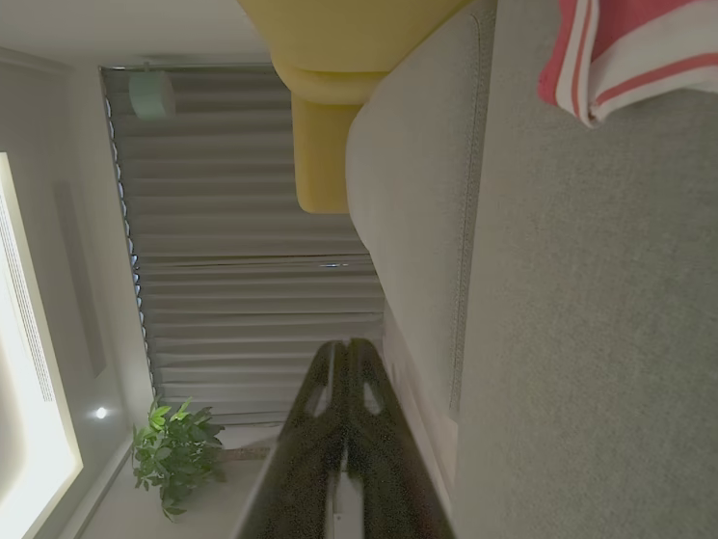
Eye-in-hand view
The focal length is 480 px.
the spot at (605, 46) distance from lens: 0.6 ft
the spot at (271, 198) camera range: 12.2 ft
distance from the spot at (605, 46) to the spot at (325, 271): 12.2 ft
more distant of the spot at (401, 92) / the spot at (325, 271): the spot at (325, 271)
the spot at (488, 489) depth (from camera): 1.1 ft
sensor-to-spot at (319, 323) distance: 13.1 ft
